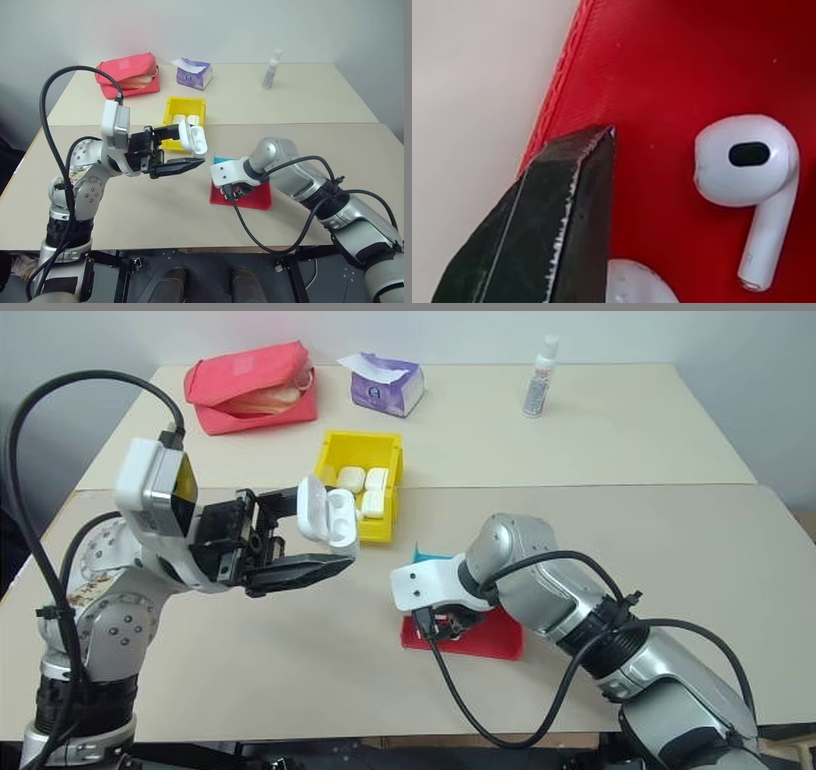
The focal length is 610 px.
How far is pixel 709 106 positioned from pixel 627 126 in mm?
15

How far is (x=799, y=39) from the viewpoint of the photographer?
0.103 m

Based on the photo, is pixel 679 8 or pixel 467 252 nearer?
pixel 467 252

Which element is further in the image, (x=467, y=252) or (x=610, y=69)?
(x=610, y=69)

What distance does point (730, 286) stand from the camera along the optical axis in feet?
0.363

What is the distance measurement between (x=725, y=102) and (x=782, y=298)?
3.8 centimetres

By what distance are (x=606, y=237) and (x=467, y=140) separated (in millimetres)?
39

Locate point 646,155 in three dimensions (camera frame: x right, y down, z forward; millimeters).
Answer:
(6, 1, 108)

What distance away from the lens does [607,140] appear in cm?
9.0

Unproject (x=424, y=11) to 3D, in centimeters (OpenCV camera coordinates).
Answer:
(-3.3, -2.5, 11.1)

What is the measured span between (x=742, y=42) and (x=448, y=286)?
0.063 meters

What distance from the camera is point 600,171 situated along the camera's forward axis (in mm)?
85

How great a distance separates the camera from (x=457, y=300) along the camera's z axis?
64 mm

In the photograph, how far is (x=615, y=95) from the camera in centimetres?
10.8

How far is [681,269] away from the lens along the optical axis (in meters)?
0.111

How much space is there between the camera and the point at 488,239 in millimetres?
69

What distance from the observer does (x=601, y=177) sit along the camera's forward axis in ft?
0.278

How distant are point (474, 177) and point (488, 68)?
0.020m

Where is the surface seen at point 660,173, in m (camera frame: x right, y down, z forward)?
(0.008, 0.004, 0.109)

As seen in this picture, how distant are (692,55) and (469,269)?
0.056 m
